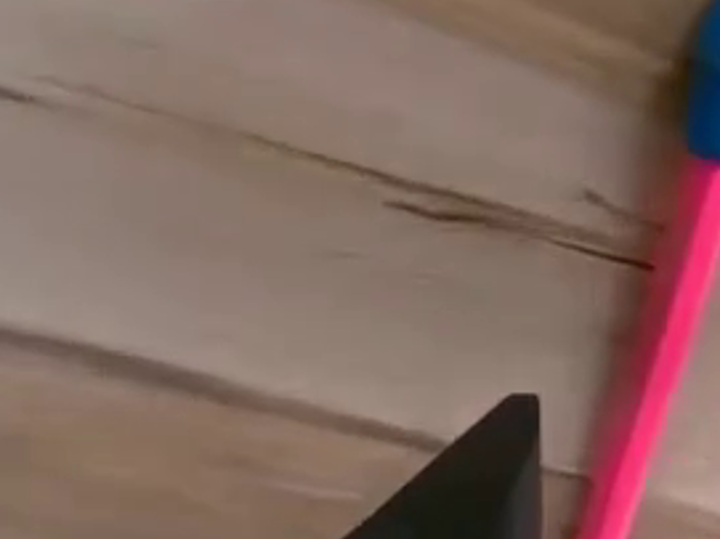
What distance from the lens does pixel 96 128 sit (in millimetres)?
114

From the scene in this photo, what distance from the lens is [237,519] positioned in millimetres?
144

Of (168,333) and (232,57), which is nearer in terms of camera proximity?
(232,57)

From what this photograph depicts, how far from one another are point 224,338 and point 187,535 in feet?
0.129

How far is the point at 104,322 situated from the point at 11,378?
1.8 centimetres

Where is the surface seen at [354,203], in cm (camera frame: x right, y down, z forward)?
(0.0, -0.8, 11.4)

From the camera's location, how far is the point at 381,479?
5.35 inches

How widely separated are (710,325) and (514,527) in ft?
0.183

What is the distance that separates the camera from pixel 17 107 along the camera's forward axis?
0.374 ft

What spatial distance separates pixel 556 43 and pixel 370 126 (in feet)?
0.082

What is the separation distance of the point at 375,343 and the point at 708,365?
0.048 meters

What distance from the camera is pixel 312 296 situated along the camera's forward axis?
0.122 metres

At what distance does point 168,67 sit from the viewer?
0.109 m

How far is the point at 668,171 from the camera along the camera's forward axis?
4.13 inches

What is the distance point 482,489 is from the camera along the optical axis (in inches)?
2.96

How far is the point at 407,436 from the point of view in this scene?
13.1 cm

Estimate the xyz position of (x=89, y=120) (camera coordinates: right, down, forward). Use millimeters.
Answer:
(-32, -18, 113)

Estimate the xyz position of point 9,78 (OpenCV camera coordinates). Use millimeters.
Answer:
(-40, -22, 112)
